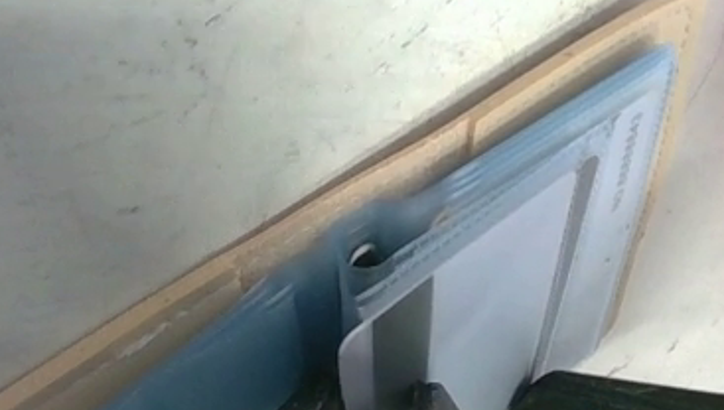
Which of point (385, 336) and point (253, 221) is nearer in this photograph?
point (253, 221)

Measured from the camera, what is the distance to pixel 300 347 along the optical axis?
5.40 inches

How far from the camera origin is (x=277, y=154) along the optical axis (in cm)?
11.6

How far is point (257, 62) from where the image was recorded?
0.107 metres

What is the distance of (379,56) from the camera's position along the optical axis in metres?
0.121

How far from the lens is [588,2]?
14.9 cm

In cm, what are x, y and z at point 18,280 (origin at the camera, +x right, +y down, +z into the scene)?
(-3.9, 0.9, 9.8)

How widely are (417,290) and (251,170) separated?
0.040 m

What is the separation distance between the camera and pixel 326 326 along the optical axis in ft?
0.459

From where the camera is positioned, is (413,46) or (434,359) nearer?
(413,46)

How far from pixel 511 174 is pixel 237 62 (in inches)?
2.40

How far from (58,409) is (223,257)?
0.029 m

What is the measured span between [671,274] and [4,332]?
0.659ft

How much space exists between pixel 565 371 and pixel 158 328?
106 millimetres

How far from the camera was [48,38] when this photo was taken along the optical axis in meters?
0.088

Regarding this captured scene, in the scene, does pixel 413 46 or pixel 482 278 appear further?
pixel 482 278

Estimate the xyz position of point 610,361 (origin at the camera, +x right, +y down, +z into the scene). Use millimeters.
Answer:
(76, 48, 253)

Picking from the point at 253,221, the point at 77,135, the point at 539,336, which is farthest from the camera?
the point at 539,336

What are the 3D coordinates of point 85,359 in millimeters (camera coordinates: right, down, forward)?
(-36, 20, 111)

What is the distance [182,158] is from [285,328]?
0.037 meters

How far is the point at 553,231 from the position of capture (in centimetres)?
16.7

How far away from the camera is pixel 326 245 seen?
0.430ft

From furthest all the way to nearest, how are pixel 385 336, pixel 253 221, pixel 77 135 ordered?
pixel 385 336 → pixel 253 221 → pixel 77 135
